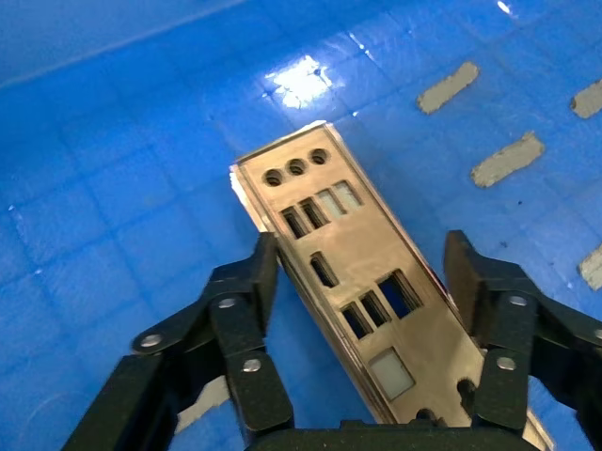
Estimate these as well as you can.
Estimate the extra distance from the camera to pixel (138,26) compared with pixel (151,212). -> 3.4 centimeters
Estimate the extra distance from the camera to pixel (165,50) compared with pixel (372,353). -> 6.8 centimeters
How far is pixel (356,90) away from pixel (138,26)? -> 11.2 centimeters
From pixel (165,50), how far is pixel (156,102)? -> 3.2 centimeters
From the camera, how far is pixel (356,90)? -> 20.5 centimeters
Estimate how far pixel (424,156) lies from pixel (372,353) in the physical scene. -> 9.9 centimeters
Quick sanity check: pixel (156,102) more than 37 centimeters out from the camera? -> no
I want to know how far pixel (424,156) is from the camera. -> 19.1 centimeters
